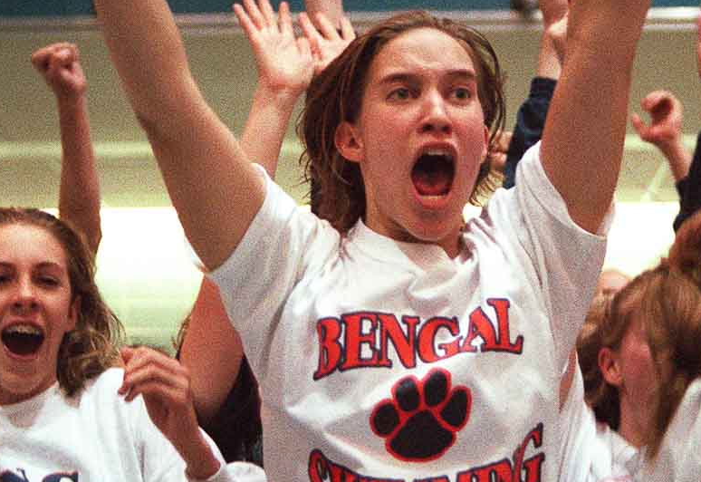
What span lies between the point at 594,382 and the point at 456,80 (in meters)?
0.69

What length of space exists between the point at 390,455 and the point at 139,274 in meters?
6.74

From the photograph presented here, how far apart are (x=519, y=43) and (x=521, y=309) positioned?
378cm

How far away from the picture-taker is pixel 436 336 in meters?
1.69

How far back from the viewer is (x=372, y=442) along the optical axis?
1.64 m

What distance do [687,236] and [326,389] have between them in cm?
45

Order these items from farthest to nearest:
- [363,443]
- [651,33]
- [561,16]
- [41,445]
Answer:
[651,33], [561,16], [41,445], [363,443]

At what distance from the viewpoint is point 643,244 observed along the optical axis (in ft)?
26.3

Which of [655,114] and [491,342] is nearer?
[491,342]

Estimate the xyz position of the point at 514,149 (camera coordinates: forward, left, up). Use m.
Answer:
(2.40, -0.25, 0.14)

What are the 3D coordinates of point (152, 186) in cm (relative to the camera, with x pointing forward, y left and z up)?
(741, 91, 25)

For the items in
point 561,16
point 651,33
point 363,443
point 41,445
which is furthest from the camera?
point 651,33

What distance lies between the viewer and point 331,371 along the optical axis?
167 centimetres

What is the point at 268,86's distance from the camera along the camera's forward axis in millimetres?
2152

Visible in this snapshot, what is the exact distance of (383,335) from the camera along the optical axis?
1.68 metres

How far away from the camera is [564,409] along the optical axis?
1936 millimetres

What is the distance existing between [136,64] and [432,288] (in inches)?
15.4

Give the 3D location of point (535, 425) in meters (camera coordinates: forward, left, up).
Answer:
(1.69, -0.19, -0.19)

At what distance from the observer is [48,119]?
6.20 m

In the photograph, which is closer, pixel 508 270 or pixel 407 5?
pixel 508 270

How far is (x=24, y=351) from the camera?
7.19 feet

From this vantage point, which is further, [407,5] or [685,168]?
[407,5]

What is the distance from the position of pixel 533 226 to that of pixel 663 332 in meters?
0.18
